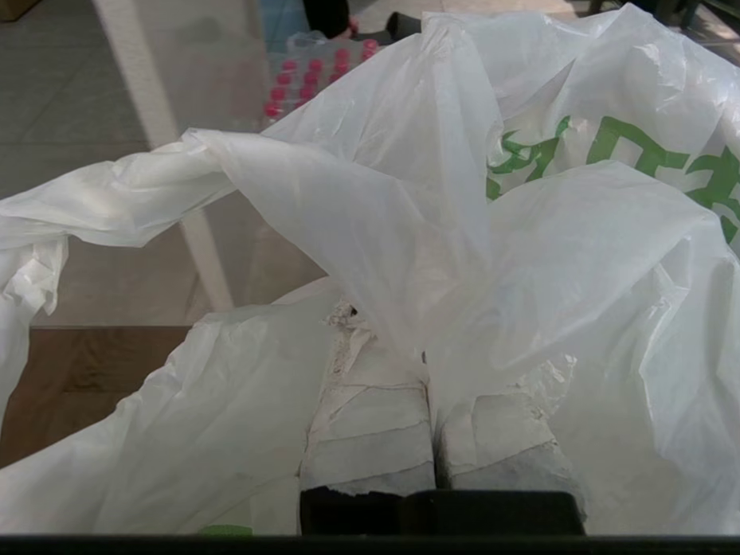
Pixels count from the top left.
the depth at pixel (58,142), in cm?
Its depth is about 136.6 centimetres.

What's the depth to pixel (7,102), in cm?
That's 151.3 centimetres.

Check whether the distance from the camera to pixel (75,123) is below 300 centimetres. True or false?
True

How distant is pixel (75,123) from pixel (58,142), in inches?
Roughly 3.8 inches in a straight line.

